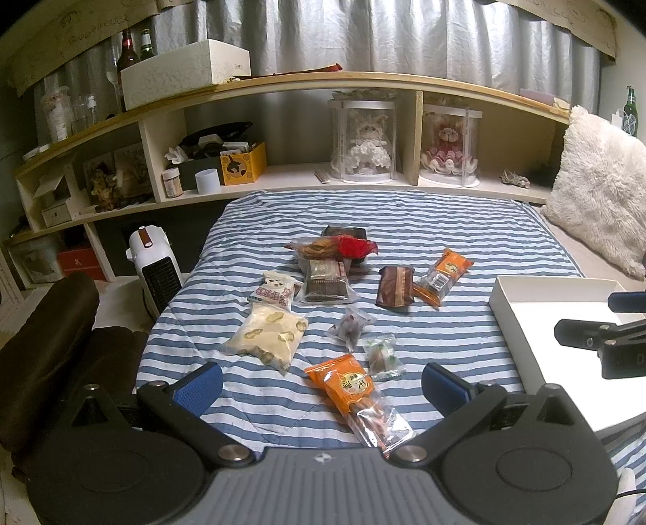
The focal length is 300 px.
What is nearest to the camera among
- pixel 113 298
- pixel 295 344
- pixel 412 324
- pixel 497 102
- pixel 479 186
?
pixel 295 344

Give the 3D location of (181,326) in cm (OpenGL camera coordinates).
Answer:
(-18.9, -4.2, -37.5)

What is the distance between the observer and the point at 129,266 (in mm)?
913

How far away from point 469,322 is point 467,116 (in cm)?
54.6

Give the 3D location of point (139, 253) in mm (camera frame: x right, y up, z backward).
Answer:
(-414, 94, -593)

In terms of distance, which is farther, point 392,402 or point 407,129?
point 407,129

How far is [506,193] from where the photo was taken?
2.297 ft

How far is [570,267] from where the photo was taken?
1.559ft

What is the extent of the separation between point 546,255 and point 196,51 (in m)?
0.882

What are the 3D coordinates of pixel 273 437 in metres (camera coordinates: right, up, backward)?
(-0.047, -0.139, -0.269)

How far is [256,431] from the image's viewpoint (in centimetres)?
27.2

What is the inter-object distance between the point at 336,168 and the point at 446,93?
349 mm

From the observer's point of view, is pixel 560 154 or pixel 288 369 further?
pixel 560 154

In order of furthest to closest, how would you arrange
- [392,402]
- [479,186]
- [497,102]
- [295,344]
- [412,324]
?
[479,186], [497,102], [412,324], [295,344], [392,402]

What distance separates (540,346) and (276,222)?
0.515 m

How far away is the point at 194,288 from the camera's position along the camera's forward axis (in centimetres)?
43.0

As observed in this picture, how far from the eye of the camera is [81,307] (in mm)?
451

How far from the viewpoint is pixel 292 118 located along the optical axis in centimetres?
86.4

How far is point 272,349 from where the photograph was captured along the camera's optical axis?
0.332 metres

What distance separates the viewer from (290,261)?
1.591 ft

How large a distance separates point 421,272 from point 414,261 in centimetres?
3.0

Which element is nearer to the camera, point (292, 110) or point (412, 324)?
point (412, 324)

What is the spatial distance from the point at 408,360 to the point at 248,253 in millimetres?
305
